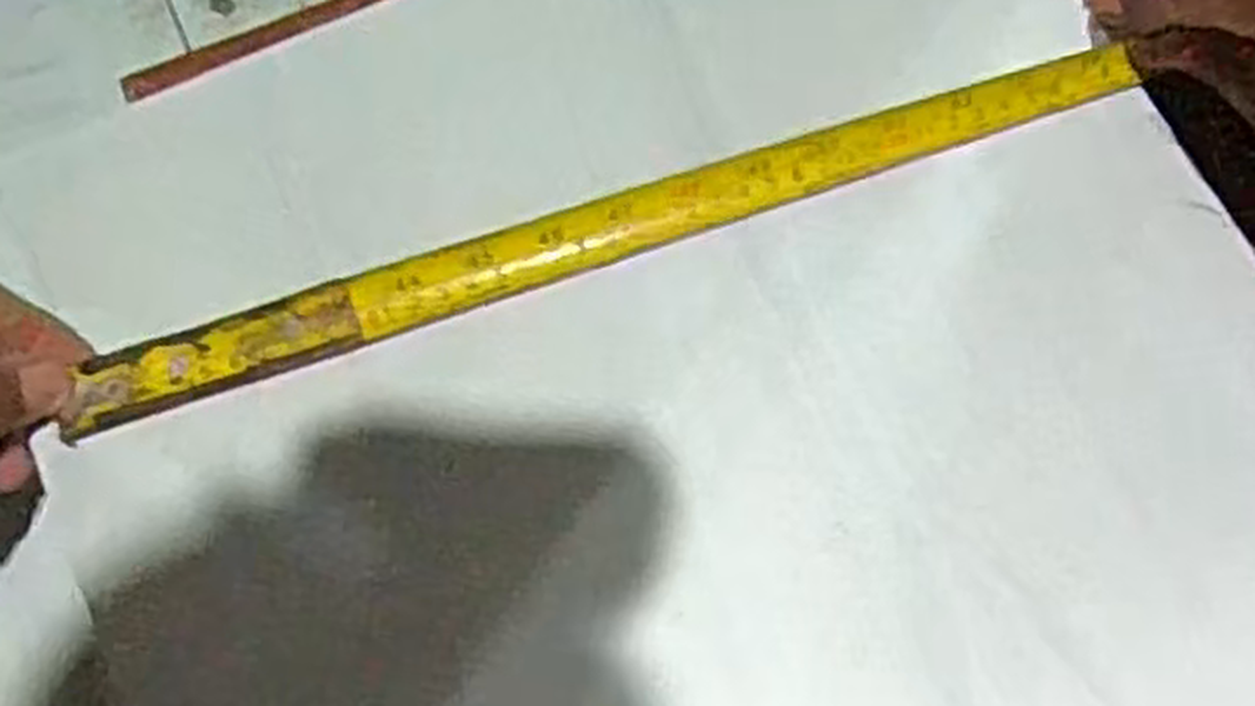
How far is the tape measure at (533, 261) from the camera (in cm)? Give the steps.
Edge pixels: (77, 405), (1124, 53)
Real size ≈ 38.0 cm
Size in pixels = √((1124 − 77)² + (405 − 53)²) = 1105 px
Focal length ≈ 1190 px
Depth = focal length × real size ÷ size in pixels = 1190 × 38.0 ÷ 1105 = 40.9 cm
